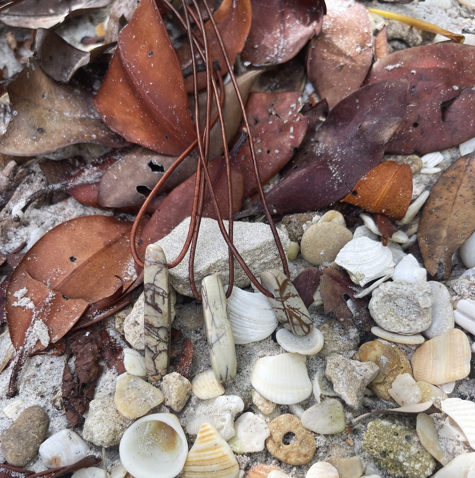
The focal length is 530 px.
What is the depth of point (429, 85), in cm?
20.5
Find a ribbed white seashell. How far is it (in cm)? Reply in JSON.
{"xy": [282, 378], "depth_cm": 16.9}
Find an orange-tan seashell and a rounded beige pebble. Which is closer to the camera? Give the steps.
Orange-tan seashell: pixel (442, 358), depth ≈ 17.1 cm
Rounded beige pebble: pixel (323, 242), depth ≈ 19.1 cm
Depths: 17.1 < 19.1
Closer: orange-tan seashell
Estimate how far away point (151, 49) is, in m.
0.199
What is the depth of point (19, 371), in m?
0.181
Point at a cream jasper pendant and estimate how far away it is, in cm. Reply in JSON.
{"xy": [156, 312], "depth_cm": 16.9}
